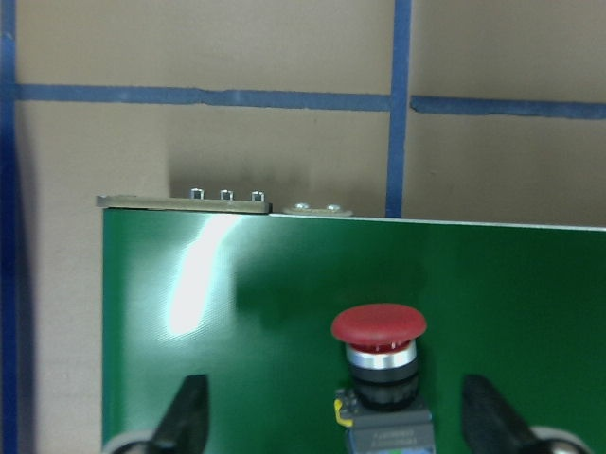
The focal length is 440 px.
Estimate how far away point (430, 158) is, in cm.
26.8
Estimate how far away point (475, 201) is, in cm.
26.9
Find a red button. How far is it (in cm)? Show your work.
Location: (382, 323)
Edge pixels: (332, 326), (425, 326)
Size in the image = 425 − 332 = 93 px
True size ≈ 4.3 cm
Distance from the camera = focal length × true size ÷ size in the image = 440 × 4.3 ÷ 93 = 20.3 cm
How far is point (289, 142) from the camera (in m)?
0.268
